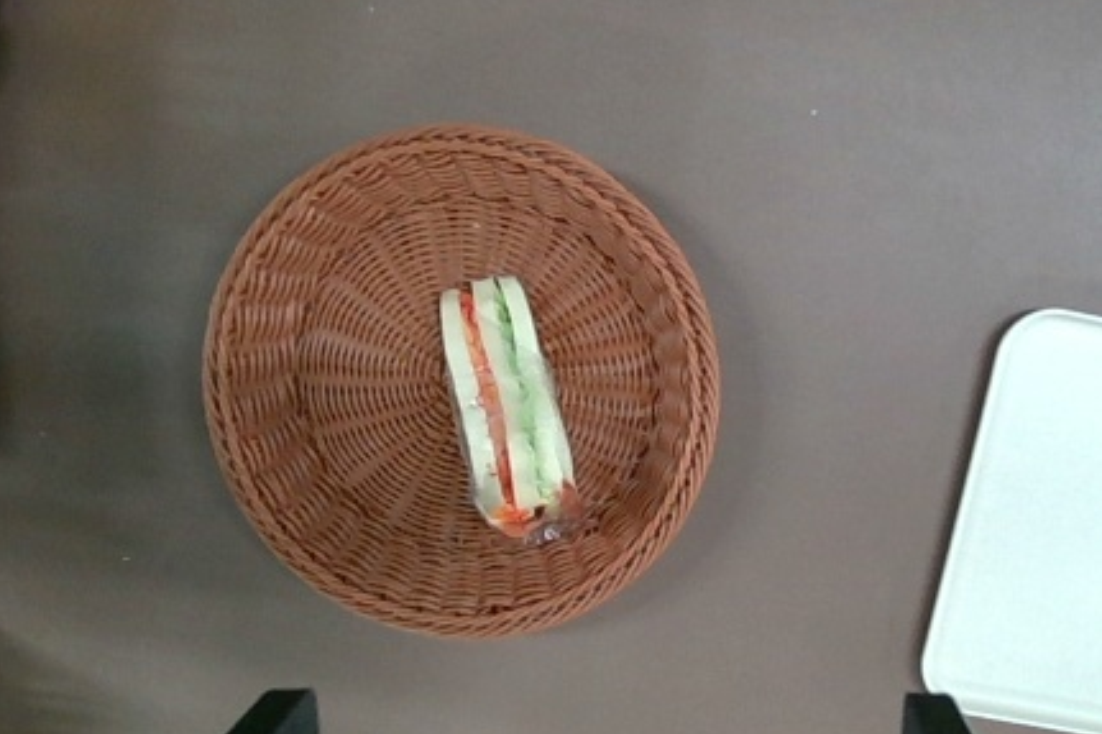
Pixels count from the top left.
Along the camera's viewing axis, the basket @ [323, 369] is 23.6 inches out.
To fit around the basket @ [323, 369], the fingers should spread 11.4 inches.
The sandwich is at a depth of 20.3 inches.
